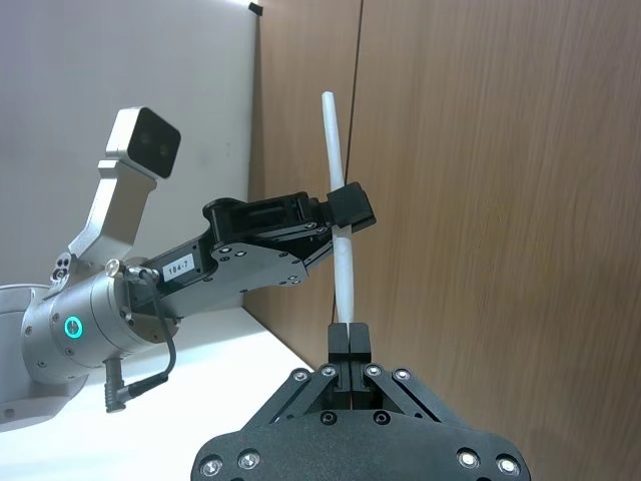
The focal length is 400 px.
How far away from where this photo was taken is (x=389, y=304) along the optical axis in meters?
0.543

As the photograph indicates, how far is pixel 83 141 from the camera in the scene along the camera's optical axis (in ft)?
2.314

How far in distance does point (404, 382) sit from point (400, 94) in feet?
1.467

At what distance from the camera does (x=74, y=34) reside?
66.1cm

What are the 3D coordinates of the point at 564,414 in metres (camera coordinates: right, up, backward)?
(0.223, -0.160, -0.359)

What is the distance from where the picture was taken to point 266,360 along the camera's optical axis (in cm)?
72.3

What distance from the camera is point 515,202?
1.266 ft

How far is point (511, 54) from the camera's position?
379 millimetres

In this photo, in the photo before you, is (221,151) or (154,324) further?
(221,151)

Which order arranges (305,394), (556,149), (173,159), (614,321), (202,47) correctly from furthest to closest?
(202,47), (556,149), (614,321), (173,159), (305,394)

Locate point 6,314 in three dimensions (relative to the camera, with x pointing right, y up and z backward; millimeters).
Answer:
(-200, -47, -246)

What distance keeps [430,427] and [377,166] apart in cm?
47.6

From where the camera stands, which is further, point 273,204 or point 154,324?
point 154,324

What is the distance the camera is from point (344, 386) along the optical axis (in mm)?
135

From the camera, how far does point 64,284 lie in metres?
0.248

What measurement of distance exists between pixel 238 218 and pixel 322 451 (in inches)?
4.65

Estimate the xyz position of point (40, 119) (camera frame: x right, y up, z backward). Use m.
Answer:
(-0.479, 0.206, -0.662)

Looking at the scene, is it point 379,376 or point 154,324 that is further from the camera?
point 154,324

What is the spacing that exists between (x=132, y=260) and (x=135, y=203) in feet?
0.190

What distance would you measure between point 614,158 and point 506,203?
0.325ft

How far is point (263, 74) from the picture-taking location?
81.1 centimetres

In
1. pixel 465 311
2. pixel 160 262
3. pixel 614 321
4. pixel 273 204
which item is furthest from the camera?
pixel 465 311

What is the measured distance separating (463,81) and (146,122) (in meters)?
0.329
